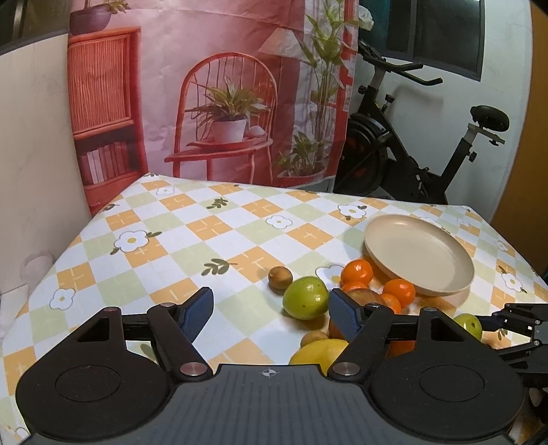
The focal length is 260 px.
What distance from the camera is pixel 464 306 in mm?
283

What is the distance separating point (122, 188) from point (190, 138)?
0.278 metres

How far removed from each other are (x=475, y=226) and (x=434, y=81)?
3.491 ft

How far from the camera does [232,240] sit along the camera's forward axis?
0.379 meters

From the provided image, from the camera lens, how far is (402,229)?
0.430 meters

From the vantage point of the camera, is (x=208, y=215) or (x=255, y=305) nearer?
(x=255, y=305)

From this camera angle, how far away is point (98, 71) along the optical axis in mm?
495

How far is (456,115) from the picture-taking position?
1110 millimetres

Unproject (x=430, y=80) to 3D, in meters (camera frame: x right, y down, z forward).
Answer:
(0.876, -0.800, 1.101)

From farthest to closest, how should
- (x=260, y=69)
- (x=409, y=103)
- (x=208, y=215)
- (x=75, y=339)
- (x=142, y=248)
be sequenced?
(x=409, y=103), (x=260, y=69), (x=208, y=215), (x=142, y=248), (x=75, y=339)

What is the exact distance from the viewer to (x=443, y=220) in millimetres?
508

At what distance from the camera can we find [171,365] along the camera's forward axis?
0.059 m

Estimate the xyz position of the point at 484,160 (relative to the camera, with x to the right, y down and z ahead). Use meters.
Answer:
(1.176, -0.357, 1.068)

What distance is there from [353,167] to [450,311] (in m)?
1.269

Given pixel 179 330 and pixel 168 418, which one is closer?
pixel 168 418

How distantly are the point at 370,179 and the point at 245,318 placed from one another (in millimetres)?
1334

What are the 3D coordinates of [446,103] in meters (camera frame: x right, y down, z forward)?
(0.993, -0.693, 1.134)

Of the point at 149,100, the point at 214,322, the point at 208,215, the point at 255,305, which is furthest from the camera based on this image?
the point at 149,100

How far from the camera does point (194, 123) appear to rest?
788mm

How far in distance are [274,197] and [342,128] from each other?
3.213 feet

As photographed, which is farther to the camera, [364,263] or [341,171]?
[341,171]

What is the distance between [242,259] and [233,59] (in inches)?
29.10

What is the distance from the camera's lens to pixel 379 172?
4.443ft
